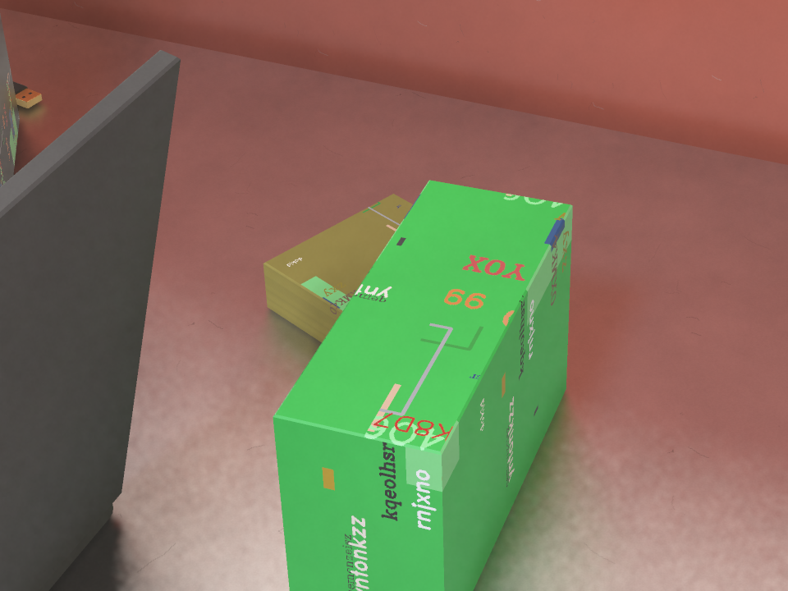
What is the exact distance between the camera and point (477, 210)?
70.9cm

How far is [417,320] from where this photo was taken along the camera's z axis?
2.130ft

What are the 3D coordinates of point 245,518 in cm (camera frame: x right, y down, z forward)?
(-6.2, 9.3, 70.9)

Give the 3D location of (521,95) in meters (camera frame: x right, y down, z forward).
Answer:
(0.074, -0.115, 0.985)

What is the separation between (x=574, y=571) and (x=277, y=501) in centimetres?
12.9

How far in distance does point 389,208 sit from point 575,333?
114 millimetres

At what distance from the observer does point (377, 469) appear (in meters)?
0.603

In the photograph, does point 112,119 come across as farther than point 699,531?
No

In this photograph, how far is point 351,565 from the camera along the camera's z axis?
2.093 feet

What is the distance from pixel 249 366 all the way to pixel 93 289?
0.698ft

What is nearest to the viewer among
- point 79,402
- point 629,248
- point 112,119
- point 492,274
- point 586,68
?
point 112,119

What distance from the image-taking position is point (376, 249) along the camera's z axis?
81.6 centimetres

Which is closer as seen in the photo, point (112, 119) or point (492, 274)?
point (112, 119)

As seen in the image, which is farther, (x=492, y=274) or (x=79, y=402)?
(x=492, y=274)

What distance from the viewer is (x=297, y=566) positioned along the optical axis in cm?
64.9

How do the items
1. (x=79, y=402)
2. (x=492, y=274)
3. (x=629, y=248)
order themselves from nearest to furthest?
(x=79, y=402) → (x=492, y=274) → (x=629, y=248)

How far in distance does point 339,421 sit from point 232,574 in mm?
114

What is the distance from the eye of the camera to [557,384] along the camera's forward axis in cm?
75.0

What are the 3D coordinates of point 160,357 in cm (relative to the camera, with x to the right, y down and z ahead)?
(-10.9, 2.9, 79.9)

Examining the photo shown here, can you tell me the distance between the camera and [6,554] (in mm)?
617

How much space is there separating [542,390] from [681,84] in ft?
0.922

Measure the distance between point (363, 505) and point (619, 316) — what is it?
23.9 centimetres

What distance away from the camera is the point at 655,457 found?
73.2cm
